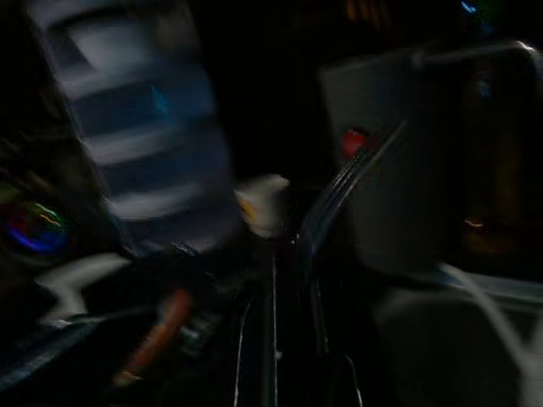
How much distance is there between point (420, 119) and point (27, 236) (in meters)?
0.598

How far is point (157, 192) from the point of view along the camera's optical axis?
1.722ft

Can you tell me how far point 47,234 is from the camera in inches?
21.80

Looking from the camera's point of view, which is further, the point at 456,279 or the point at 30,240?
the point at 30,240

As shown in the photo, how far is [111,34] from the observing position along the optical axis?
459 mm

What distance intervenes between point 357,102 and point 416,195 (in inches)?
4.42

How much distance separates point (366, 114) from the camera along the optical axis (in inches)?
13.04

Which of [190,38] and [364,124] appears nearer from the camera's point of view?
[364,124]

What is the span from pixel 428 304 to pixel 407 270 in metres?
0.046

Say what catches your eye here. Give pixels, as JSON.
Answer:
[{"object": "fork", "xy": [338, 191]}]

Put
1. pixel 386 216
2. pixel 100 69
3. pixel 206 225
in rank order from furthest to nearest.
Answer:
1. pixel 206 225
2. pixel 100 69
3. pixel 386 216

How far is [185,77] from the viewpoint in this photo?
52.4 centimetres

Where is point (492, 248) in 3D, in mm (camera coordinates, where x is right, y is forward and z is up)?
(250, 378, -57)

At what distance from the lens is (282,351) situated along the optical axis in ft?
0.231

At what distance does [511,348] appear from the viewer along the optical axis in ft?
1.118

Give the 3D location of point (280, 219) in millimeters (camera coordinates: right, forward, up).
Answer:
(17, 559, -36)

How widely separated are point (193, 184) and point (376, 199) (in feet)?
0.967

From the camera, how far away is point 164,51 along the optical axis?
0.490 meters
